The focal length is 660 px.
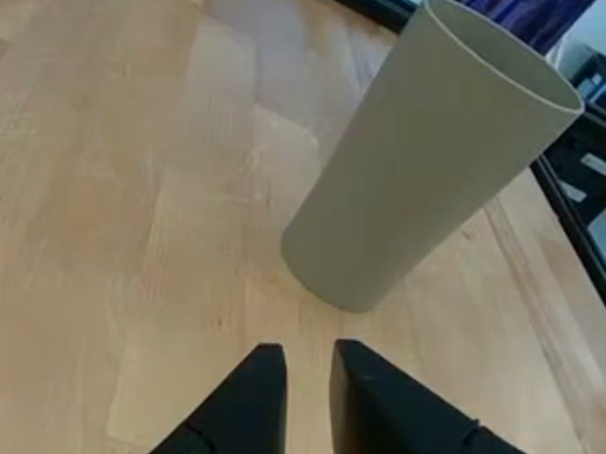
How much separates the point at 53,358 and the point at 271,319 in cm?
10.4

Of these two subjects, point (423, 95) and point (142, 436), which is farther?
point (423, 95)

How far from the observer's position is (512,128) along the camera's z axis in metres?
0.252

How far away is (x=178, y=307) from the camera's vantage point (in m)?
0.265

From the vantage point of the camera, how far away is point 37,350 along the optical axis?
214 millimetres

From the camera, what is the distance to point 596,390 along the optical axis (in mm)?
387

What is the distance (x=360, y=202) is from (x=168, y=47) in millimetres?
215

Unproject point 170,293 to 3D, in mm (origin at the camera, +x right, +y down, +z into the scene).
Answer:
(-56, 28, 269)

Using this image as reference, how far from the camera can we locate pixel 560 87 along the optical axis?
0.920 feet

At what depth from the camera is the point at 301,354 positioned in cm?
28.4

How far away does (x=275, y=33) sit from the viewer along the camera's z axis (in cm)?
55.8

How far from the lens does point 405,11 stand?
743 millimetres

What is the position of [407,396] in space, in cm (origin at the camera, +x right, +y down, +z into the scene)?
(1.3, 2.1, 8.3)

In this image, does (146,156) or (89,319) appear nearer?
(89,319)

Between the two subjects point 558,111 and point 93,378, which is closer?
point 93,378

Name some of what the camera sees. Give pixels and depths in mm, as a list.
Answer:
- olive cup (427, 158): 267 mm

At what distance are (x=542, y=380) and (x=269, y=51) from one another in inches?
12.29

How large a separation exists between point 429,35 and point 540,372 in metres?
0.209
